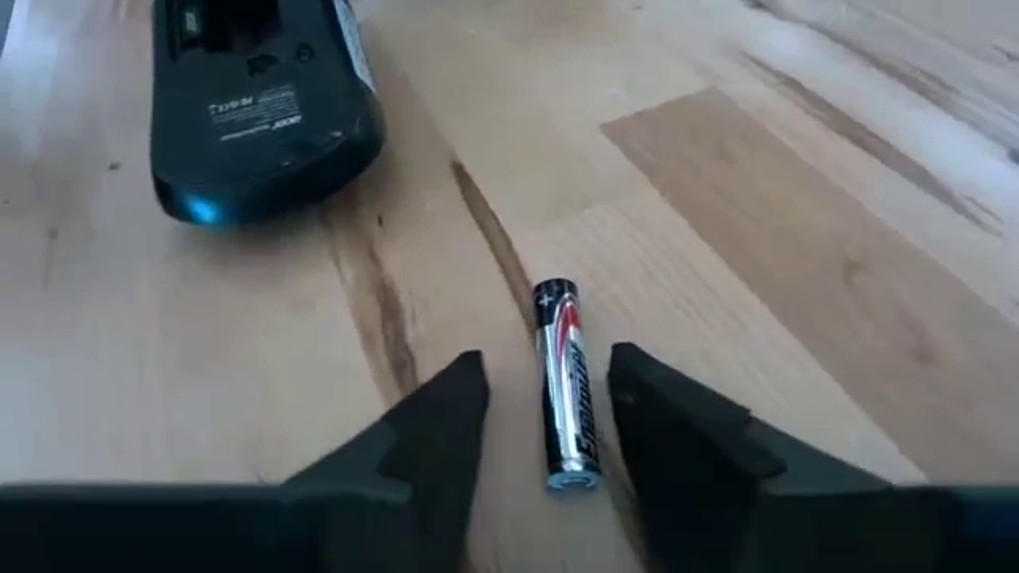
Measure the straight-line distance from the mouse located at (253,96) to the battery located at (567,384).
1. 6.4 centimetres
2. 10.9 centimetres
2
